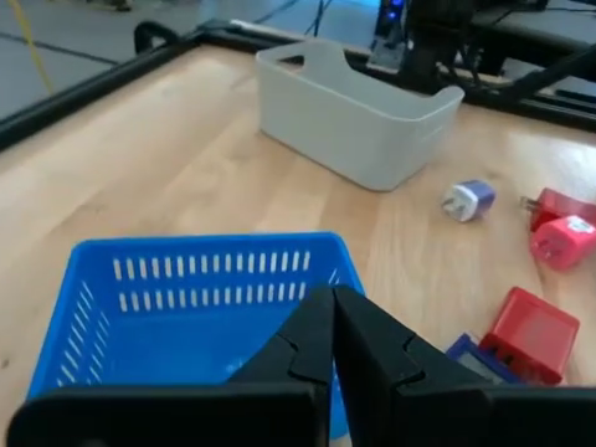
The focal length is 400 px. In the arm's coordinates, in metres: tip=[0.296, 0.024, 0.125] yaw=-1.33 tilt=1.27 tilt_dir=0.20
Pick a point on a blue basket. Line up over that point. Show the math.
Blue basket: at (174, 304)
Where the gripper would land: below the picture
Gap right in the picture ≈ -0.069 m
Gap up in the picture ≈ 0.097 m
Picture right, in the arm's axes = (cos(yaw), sin(yaw)) = (cos(-1.33), sin(-1.33)) = (0.238, -0.971)
Picture up, in the arm's axes = (-sin(yaw), cos(yaw)) = (0.971, 0.238)
Move = gap right × picture right + gap up × picture up = -0.069 × (0.238, -0.971) + 0.097 × (0.971, 0.238) = (0.078, 0.090) m
Goal = tip + move = (0.296, 0.024) + (0.078, 0.090) = (0.374, 0.114) m
Distance to move = √(0.078² + 0.090²) = 0.119 m
Already lined up (within 0.02 m)? 0.119 ≥ 0.02, so no
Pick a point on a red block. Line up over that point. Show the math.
Red block: at (530, 337)
Where the gripper would land: below the picture
Gap right in the picture ≈ 0.154 m
Gap up in the picture ≈ 0.083 m
Picture right, in the arm's axes = (cos(yaw), sin(yaw)) = (cos(-1.33), sin(-1.33)) = (0.238, -0.971)
Picture up, in the arm's axes = (-sin(yaw), cos(yaw)) = (0.971, 0.238)
Move = gap right × picture right + gap up × picture up = 0.154 × (0.238, -0.971) + 0.083 × (0.971, 0.238) = (0.117, -0.130) m
Goal = tip + move = (0.296, 0.024) + (0.117, -0.130) = (0.413, -0.106) m
Distance to move = √(0.117² + (-0.130)²) = 0.175 m
Already lined up (within 0.02 m)? 0.175 ≥ 0.02, so no
